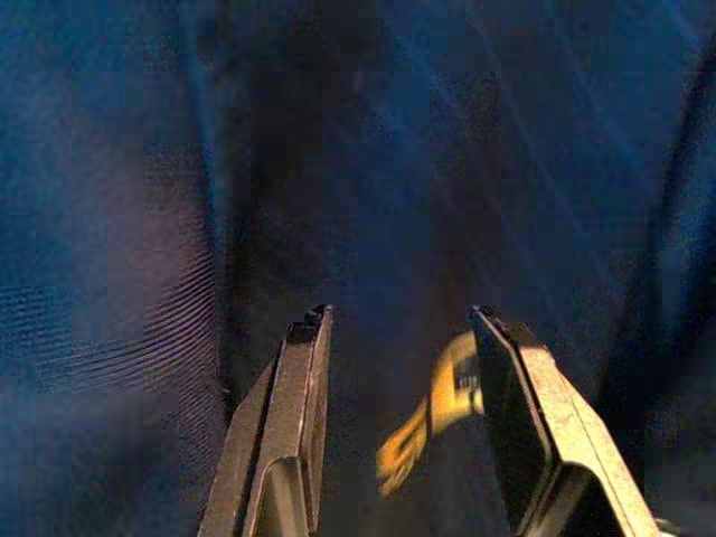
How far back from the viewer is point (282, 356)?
0.085 m

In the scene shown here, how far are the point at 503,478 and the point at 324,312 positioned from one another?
49 millimetres

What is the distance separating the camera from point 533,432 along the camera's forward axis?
7.3 centimetres

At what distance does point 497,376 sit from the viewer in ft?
0.300

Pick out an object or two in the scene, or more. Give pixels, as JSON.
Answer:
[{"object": "small yellow tag", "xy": [436, 421]}]

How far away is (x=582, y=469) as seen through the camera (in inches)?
2.58

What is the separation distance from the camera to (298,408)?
0.075 meters

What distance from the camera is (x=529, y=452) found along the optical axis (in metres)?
0.073

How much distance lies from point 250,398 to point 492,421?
4.9cm

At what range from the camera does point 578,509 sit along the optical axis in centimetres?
6.8

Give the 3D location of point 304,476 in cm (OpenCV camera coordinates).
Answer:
(-0.8, 3.3, 7.0)

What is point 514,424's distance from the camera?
81 millimetres

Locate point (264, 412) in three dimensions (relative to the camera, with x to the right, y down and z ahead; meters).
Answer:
(-0.016, 0.025, 0.075)

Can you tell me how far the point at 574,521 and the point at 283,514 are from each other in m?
0.045
